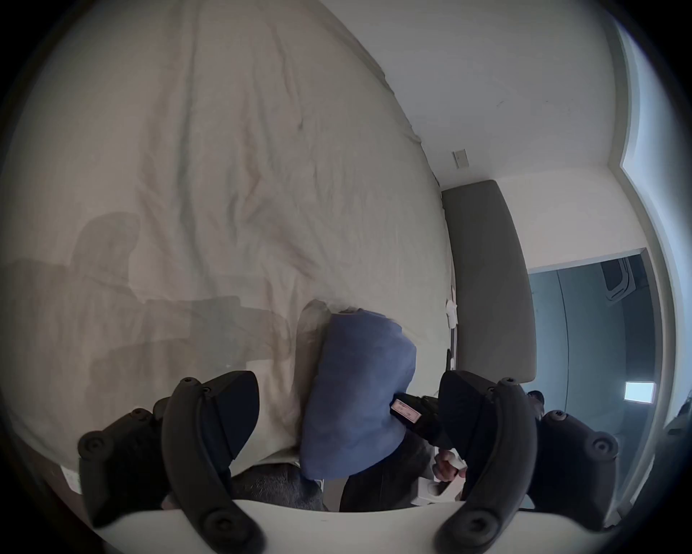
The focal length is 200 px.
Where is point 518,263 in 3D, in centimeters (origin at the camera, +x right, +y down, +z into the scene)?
(107.7, -8.8, 99.2)

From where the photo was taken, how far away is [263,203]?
0.140m

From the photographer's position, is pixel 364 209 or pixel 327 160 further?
pixel 364 209

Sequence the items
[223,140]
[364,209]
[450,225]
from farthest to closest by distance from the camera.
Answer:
[450,225], [364,209], [223,140]

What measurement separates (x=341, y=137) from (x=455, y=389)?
31.9 cm

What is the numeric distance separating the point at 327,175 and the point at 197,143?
0.146 meters

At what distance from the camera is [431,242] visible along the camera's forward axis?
2.267 feet

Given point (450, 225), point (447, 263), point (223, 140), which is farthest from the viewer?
point (450, 225)

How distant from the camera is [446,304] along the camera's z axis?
32.84 inches

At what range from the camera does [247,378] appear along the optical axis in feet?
0.270

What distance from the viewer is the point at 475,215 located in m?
1.279

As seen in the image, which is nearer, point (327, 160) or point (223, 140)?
point (223, 140)

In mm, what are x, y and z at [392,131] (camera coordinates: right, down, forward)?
(146, -467, 538)

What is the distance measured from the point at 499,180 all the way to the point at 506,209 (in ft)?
1.181

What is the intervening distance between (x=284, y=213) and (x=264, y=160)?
0.049 metres

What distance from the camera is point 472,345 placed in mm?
1011

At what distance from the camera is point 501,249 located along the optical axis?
42.94 inches

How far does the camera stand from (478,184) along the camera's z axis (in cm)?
133.9

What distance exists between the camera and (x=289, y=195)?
0.164m

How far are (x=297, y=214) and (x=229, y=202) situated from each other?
0.064 metres

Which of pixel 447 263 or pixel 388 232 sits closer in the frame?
pixel 388 232

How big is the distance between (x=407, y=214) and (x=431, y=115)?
1094 millimetres

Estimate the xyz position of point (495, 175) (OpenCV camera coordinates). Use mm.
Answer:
(1230, -848, 1262)
